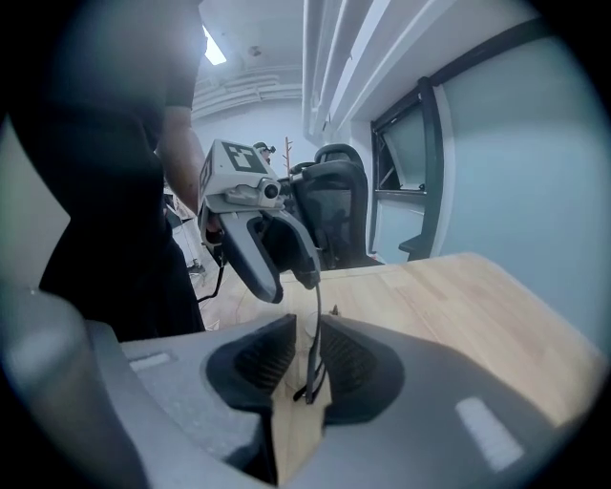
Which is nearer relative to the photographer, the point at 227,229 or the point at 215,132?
the point at 227,229

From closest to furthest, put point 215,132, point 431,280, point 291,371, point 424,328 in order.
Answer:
point 291,371, point 424,328, point 431,280, point 215,132

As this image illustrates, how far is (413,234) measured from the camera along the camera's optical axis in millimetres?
1188

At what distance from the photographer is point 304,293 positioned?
0.288 metres

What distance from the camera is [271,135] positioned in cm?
229.1

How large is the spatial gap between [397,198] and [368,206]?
1.661 feet

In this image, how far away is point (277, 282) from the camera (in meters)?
0.113

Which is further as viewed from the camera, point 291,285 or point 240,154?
point 291,285

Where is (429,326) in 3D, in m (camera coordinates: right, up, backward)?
(0.196, -0.133, -0.171)

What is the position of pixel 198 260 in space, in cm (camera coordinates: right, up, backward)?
(-181.0, -28.5, -208.4)

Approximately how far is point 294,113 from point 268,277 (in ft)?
10.531

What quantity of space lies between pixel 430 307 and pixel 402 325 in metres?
0.079

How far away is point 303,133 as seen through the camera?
2270 mm

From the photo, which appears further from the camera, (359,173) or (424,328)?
(359,173)

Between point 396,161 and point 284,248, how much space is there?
1973 mm

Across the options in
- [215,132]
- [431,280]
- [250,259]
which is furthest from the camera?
[215,132]

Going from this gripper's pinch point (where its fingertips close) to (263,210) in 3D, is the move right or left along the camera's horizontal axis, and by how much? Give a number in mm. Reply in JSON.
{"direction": "left", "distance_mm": 45}

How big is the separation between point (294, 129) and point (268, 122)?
513 mm

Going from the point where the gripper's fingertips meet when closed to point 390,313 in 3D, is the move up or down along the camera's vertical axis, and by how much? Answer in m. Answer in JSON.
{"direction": "down", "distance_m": 0.067}

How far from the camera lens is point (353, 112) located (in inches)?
51.12

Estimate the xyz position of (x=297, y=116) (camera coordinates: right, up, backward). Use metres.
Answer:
(-0.167, 2.377, -2.185)

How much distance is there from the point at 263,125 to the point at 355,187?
2.926 metres

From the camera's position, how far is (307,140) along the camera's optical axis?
2359mm

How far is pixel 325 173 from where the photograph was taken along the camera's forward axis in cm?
41.7

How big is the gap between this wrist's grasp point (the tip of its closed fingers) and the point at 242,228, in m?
0.090

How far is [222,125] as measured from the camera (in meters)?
2.154

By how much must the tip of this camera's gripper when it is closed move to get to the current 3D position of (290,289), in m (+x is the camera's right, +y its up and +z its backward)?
(-0.027, -0.047, -0.194)
